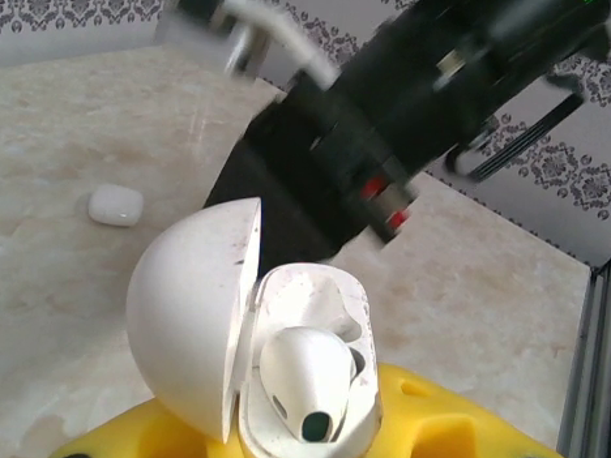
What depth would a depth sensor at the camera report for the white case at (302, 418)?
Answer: Around 6.6 cm
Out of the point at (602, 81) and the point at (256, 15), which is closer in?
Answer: The point at (256, 15)
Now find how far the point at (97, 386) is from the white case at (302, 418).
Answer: Around 31.0 cm
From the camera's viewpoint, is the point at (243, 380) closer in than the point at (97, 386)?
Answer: Yep
